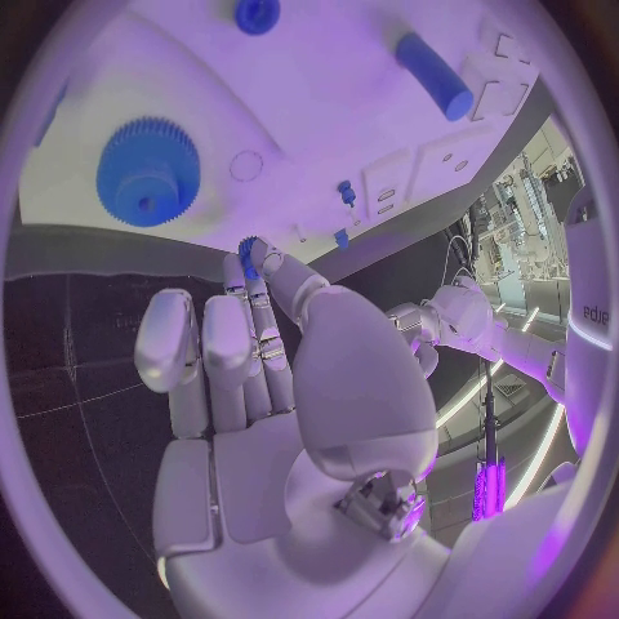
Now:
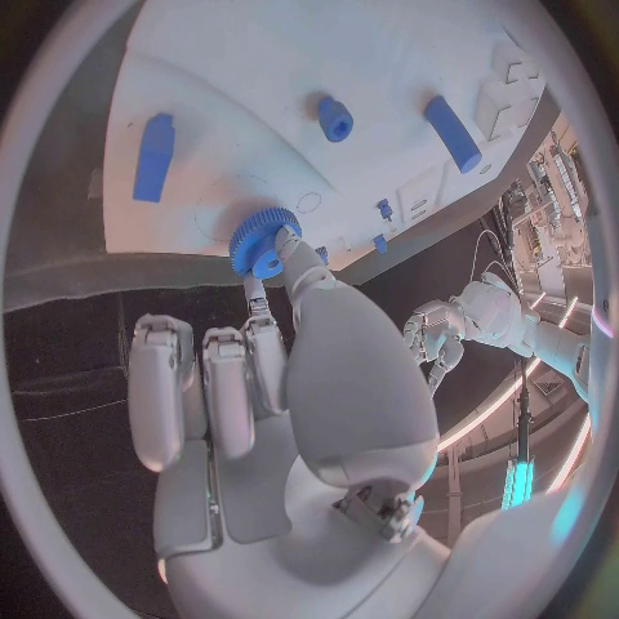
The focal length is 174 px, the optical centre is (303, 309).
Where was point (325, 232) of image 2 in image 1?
[274, 216]
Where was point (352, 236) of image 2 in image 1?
[309, 226]
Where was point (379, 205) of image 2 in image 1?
[340, 188]
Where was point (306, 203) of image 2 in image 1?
[242, 166]
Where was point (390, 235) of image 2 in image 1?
[353, 231]
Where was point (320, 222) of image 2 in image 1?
[265, 199]
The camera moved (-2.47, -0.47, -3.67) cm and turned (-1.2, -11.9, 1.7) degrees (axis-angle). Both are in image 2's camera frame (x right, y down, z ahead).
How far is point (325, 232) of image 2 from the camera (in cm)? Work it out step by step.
Match in image 1: (274, 216)
Lens distortion: too large to triangulate
Depth by eye: about 20.7 cm
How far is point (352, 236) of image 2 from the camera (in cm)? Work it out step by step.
Match in image 1: (309, 226)
Lens distortion: too large to triangulate
Depth by eye: about 24.8 cm
